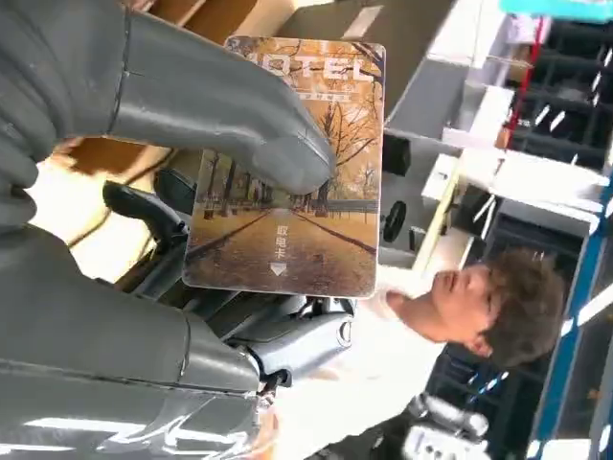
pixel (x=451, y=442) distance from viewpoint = 1.828 meters.
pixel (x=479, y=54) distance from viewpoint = 0.731 meters.
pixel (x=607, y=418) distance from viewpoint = 3.352 meters.
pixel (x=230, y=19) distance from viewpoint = 0.337 meters.
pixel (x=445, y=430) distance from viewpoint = 1.935 meters.
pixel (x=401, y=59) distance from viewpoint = 0.424 meters.
